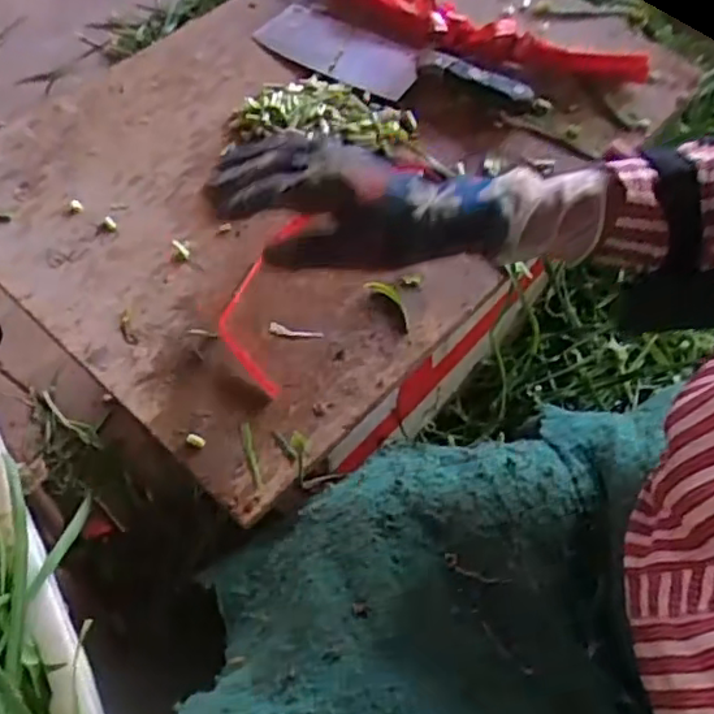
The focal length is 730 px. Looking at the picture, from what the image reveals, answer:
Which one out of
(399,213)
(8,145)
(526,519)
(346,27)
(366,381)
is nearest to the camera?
(399,213)

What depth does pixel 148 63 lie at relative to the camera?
2.224 feet

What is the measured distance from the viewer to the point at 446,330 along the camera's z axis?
0.550 metres

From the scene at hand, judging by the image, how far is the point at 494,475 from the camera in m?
0.475

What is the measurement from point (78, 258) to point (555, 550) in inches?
16.34

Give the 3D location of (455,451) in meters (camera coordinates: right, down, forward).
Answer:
(0.067, 0.065, 0.496)

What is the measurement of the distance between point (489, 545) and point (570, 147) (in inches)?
15.09

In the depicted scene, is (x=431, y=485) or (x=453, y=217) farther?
(x=431, y=485)

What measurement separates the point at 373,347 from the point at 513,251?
135mm

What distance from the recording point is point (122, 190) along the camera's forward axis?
0.605m

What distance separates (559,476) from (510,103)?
1.174 feet

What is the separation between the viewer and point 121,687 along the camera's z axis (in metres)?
0.764

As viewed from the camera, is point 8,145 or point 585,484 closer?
point 585,484

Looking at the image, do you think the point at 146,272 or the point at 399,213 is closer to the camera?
the point at 399,213

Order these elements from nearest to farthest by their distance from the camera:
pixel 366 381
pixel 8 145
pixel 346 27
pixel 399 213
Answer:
pixel 399 213, pixel 366 381, pixel 8 145, pixel 346 27

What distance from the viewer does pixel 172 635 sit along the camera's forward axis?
75.2cm

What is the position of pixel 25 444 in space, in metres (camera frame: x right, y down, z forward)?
(-0.400, 0.105, 0.872)

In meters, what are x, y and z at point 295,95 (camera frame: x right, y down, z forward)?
(-0.055, -0.236, 0.655)

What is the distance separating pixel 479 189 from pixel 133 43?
1151 mm

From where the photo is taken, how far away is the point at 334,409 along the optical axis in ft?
1.677

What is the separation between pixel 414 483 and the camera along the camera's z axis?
0.470 metres

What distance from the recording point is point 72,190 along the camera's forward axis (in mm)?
601

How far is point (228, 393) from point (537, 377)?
0.403 meters
